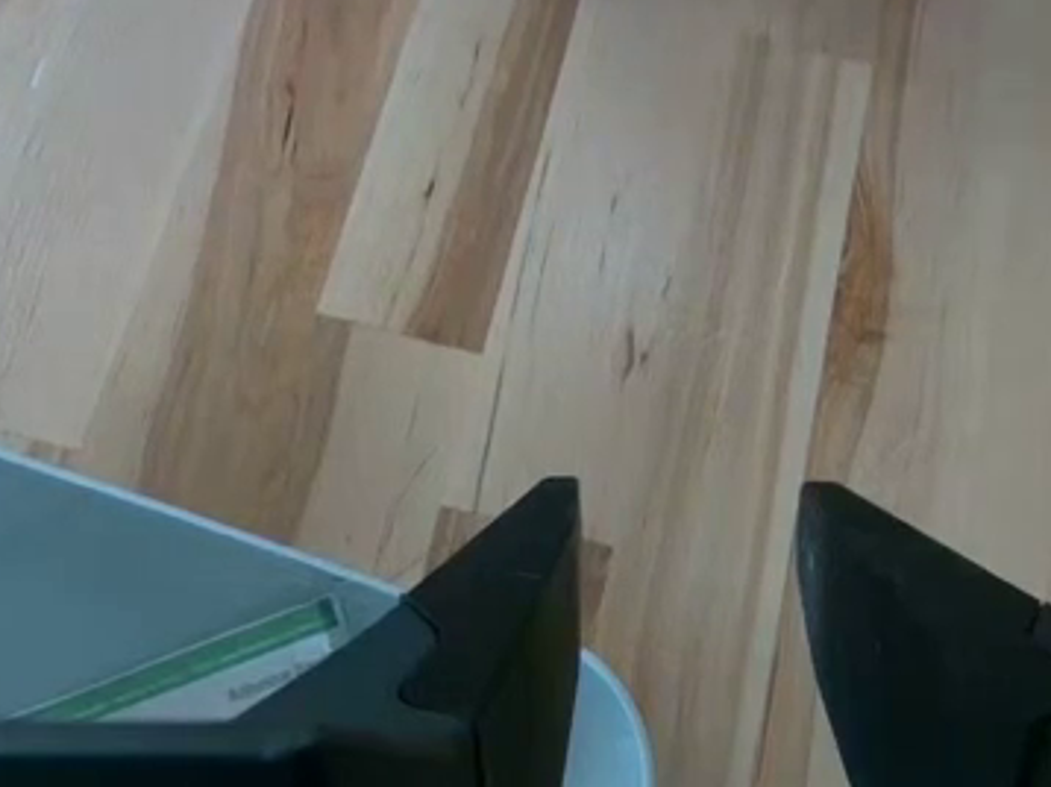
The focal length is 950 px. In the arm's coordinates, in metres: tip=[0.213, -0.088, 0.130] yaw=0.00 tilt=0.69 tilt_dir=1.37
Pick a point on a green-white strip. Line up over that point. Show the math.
Green-white strip: at (306, 621)
Where the gripper would land: (578, 614)
Gap right in the image ≈ -0.063 m
Gap up in the image ≈ -0.002 m
Image right, in the arm's axes = (cos(yaw), sin(yaw)) = (cos(0.00), sin(0.00)) = (1.000, 0.000)
Image up, in the arm's axes = (-sin(yaw), cos(yaw)) = (0.000, 1.000)
Move = gap right · image right + gap up · image up = -0.063 · (1.000, 0.000) + (-0.002) · (0.000, 1.000) = (-0.063, -0.002) m
Target = tip + move = (0.213, -0.088) + (-0.063, -0.002) = (0.150, -0.090) m
Length of the move = √((-0.063)² + (-0.002)²) = 0.063 m
Lined up before the move (within 0.02 m)? 0.063 ≥ 0.02, so no
